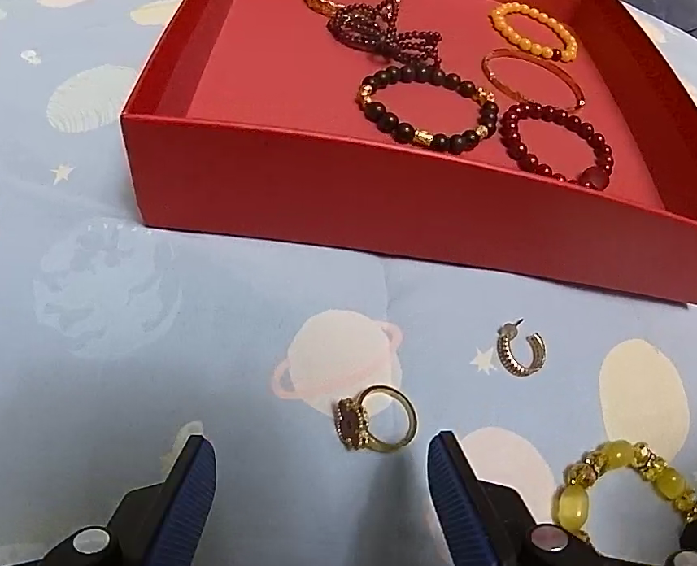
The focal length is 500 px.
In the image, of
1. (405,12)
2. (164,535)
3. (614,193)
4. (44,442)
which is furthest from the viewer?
(405,12)

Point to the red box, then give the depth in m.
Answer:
(399, 214), 0.153 m

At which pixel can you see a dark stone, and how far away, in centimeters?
[372, 419], 14.4 centimeters

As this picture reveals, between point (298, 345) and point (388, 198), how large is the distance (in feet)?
0.170

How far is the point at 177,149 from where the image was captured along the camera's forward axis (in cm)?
12.9

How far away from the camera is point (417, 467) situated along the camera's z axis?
0.456 feet

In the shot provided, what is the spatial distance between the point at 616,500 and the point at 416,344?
92 mm

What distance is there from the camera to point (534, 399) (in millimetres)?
157

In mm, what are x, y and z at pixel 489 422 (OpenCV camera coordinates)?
(45, 44, 150)

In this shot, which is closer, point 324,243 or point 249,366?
point 249,366

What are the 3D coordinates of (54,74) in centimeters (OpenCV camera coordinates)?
(-14.2, -10.5, 20.0)

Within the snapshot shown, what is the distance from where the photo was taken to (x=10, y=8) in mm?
230

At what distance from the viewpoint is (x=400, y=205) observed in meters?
0.148

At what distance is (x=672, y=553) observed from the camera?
13.6cm

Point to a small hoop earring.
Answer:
(520, 348)

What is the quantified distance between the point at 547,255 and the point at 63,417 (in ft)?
0.550

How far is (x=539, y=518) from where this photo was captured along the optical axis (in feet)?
0.446

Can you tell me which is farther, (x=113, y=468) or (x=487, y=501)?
(x=113, y=468)

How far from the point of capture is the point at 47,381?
132mm

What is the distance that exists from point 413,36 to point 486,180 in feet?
0.443
